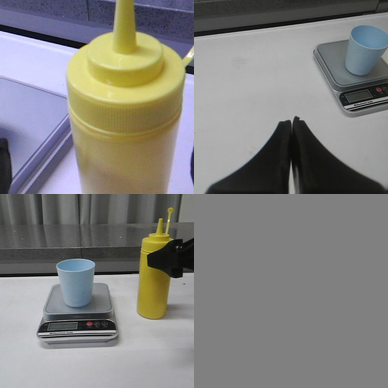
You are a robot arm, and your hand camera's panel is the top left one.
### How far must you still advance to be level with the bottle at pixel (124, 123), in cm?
1.6 centimetres

